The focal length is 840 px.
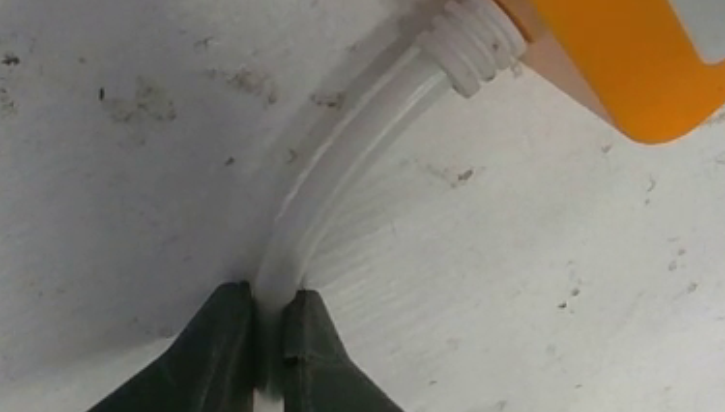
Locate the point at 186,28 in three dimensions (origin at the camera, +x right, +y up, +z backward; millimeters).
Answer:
(-26, 26, -119)

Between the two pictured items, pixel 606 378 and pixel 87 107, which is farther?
pixel 606 378

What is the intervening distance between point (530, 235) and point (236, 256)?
0.06 meters

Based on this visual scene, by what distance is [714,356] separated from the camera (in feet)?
0.71

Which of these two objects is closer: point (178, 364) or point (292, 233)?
point (178, 364)

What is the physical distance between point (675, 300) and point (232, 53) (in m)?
0.12

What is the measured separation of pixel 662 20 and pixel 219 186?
7.0cm

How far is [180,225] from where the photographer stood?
13.7 cm

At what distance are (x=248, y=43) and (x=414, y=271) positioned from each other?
0.06m

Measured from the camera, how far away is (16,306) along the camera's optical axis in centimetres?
13.4

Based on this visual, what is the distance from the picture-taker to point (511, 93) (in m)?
0.15

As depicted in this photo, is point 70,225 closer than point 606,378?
Yes

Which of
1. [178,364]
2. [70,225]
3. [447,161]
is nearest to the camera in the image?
[178,364]

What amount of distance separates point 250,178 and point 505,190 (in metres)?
0.05

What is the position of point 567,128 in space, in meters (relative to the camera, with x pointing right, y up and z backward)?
(0.037, 0.014, -0.157)

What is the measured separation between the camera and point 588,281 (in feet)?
0.60

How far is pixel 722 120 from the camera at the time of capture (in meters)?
0.17

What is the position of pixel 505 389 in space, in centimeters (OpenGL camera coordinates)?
(3.2, -4.2, -19.2)

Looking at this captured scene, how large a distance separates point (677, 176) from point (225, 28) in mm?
101

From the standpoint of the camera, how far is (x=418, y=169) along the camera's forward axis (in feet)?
0.49

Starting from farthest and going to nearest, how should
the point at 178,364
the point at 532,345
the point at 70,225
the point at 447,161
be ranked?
the point at 532,345 > the point at 447,161 > the point at 70,225 > the point at 178,364

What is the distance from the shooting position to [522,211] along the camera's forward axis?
0.538 feet

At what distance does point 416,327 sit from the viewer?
0.560 feet
